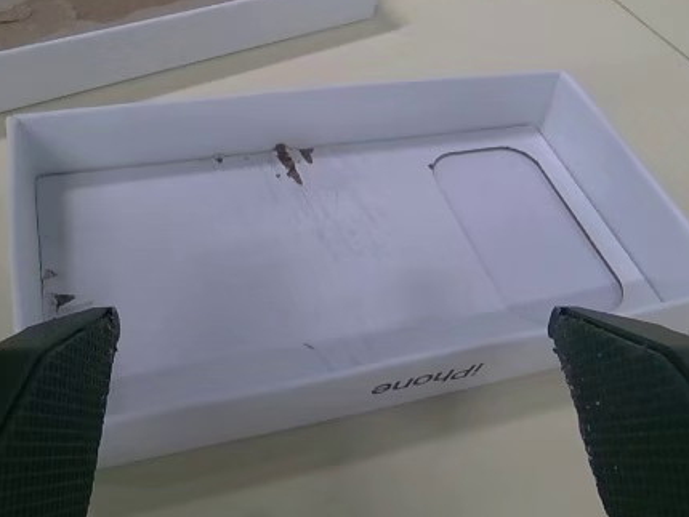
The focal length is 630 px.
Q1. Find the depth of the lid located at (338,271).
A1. Roughly 18.4 cm

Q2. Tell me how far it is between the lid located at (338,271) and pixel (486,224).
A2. Roughly 5.3 cm

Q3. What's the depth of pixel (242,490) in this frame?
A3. Roughly 14.0 cm

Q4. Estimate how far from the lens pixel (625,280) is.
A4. Roughly 20.0 cm

